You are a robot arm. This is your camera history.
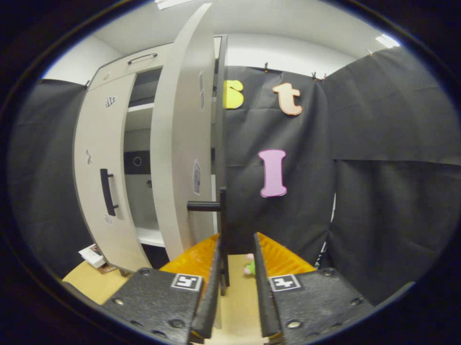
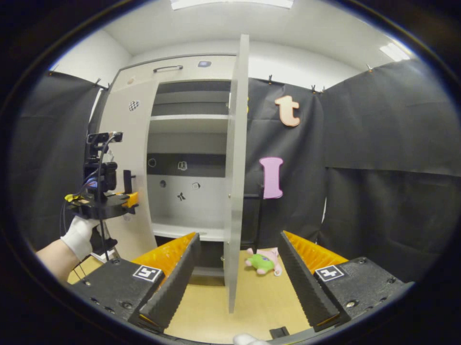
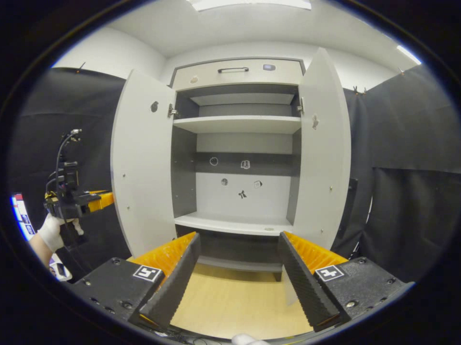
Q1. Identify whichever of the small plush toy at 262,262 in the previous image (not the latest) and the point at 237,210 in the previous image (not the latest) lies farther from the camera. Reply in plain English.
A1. Between the point at 237,210 in the previous image (not the latest) and the small plush toy at 262,262 in the previous image (not the latest), the one that lies farther from the camera is the small plush toy at 262,262 in the previous image (not the latest).

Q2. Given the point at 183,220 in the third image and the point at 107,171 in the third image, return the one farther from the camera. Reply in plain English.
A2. Between the point at 107,171 in the third image and the point at 183,220 in the third image, the one that lies farther from the camera is the point at 107,171 in the third image.

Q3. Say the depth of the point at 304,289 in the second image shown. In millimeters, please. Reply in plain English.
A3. The estimated depth of the point at 304,289 in the second image shown from the camera is 59 millimetres.

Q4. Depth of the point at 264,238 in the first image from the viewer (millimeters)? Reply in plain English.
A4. The point at 264,238 in the first image has a depth from the camera of 121 millimetres.

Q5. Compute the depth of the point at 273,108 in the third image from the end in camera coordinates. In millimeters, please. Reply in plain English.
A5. The z-distance from the camera to the point at 273,108 in the third image from the end is 685 millimetres.

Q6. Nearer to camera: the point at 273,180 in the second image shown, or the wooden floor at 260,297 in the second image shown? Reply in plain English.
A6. Comparing the point at 273,180 in the second image shown and the wooden floor at 260,297 in the second image shown, the smaller distance from the camera belongs to the wooden floor at 260,297 in the second image shown.

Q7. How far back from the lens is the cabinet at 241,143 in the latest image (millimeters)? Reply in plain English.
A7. From where the picture was taken, the cabinet at 241,143 in the latest image is about 629 millimetres away.

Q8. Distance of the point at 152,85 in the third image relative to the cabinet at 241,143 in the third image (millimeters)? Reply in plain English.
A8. The actual distance between the cabinet at 241,143 in the third image and the point at 152,85 in the third image is close to 419 millimetres.

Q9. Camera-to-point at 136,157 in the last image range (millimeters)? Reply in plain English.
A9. Measured from the camera, the point at 136,157 in the last image is 307 millimetres away.

